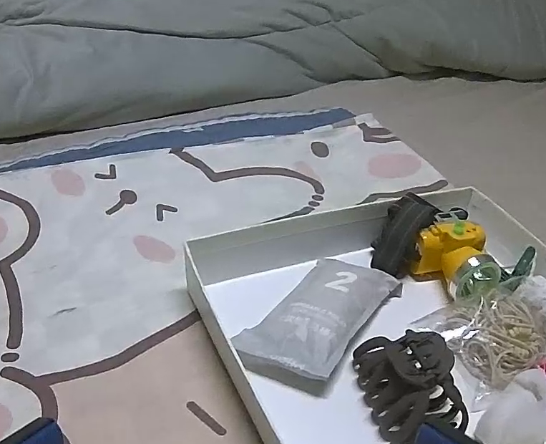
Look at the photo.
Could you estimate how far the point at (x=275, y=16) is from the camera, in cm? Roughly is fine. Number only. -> 82
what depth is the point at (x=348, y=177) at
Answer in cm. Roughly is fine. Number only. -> 63
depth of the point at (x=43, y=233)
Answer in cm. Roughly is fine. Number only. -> 48
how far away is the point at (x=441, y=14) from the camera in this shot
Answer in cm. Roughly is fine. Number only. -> 96
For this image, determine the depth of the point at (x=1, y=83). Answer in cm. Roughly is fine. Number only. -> 65
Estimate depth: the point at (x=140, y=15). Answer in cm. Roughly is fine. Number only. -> 76
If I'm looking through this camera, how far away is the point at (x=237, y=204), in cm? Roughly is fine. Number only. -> 56
